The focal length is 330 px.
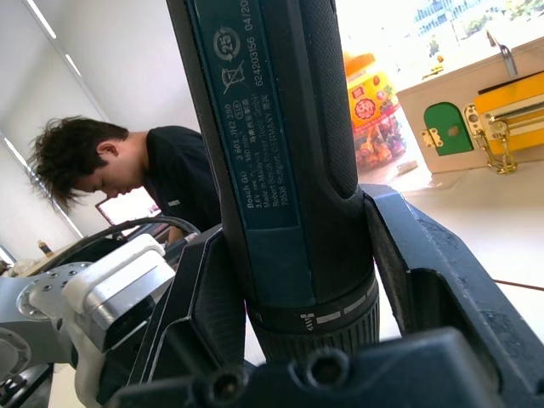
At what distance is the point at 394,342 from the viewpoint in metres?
0.048

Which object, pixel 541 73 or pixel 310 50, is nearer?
pixel 310 50

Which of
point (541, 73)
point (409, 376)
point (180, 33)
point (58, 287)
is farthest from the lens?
point (541, 73)

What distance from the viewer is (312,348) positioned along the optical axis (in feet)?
0.267

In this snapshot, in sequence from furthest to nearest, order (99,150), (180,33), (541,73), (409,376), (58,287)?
(99,150) > (541,73) > (58,287) > (180,33) > (409,376)

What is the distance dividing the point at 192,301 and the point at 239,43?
50mm

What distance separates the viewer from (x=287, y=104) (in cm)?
6.4

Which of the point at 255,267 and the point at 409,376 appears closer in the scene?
the point at 409,376

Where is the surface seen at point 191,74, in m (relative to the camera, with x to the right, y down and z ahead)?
(-0.016, -0.026, 0.067)

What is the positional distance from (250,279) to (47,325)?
0.186 meters

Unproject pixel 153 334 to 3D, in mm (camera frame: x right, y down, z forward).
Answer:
(-22, 25, 62)

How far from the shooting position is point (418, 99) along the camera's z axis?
42.2 centimetres

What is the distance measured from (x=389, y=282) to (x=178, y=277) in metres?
0.045

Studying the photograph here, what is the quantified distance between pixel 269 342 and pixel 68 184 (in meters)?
1.043

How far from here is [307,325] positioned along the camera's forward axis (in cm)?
8.0

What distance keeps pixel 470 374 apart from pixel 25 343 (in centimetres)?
24.7

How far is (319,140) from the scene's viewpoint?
6.6 cm

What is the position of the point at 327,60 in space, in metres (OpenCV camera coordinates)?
(0.011, -0.027, 0.065)

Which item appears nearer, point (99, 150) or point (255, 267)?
point (255, 267)

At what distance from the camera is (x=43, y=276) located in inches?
9.33

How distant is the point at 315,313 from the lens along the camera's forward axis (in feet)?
0.258

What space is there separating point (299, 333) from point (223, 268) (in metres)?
0.025

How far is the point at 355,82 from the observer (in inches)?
21.79
